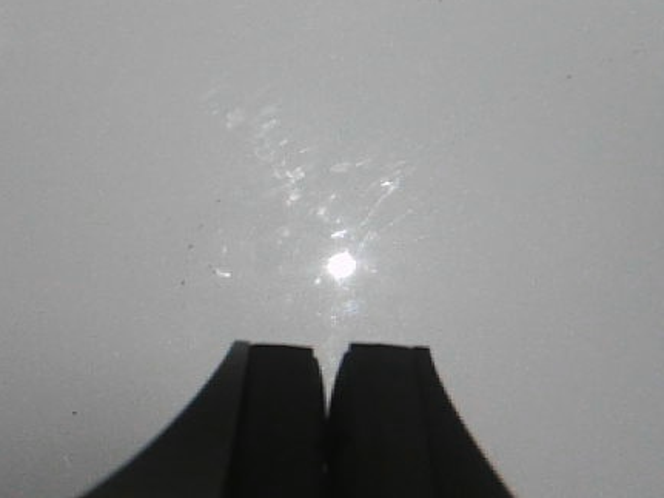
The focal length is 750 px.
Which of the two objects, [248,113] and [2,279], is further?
[248,113]

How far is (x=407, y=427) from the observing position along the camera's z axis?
0.095 m

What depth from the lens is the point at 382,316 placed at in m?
0.345

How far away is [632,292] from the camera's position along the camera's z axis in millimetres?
337

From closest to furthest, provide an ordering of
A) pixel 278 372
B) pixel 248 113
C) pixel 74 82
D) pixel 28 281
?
pixel 278 372, pixel 28 281, pixel 248 113, pixel 74 82

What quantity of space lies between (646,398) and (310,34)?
271mm

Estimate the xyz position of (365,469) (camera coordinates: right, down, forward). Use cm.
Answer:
(0.4, 2.5, 8.6)

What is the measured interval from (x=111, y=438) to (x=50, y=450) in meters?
0.027

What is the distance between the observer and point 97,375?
13.66 inches

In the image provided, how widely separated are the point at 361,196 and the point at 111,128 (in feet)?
0.501

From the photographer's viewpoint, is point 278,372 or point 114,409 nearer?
point 278,372

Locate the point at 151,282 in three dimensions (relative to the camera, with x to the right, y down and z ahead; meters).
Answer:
(-0.088, 0.016, 0.370)

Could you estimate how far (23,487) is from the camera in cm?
32.4

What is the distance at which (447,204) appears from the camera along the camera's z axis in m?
0.372

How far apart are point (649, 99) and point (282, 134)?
7.56 inches

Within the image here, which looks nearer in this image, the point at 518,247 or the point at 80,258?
the point at 518,247

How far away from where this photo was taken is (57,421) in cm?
33.8

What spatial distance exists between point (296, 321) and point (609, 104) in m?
0.199

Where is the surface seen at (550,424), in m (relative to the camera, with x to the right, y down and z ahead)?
(0.089, 0.071, 0.311)

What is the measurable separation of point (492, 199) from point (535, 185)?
22mm

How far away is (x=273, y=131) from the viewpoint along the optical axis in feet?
1.346

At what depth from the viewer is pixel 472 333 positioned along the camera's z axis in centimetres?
33.5

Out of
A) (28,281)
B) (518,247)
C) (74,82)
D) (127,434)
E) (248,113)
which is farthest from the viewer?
(74,82)
